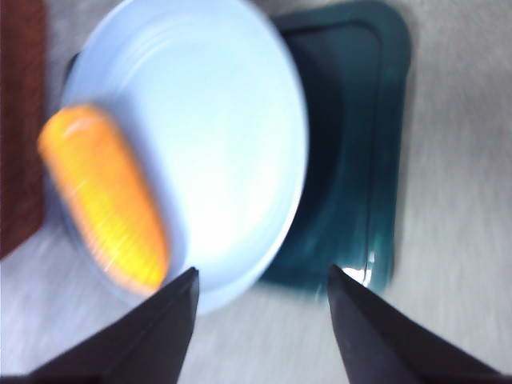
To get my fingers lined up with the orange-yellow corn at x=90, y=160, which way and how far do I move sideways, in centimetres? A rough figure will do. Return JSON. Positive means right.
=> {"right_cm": -11}
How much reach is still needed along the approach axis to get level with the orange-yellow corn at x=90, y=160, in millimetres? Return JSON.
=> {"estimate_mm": 121}
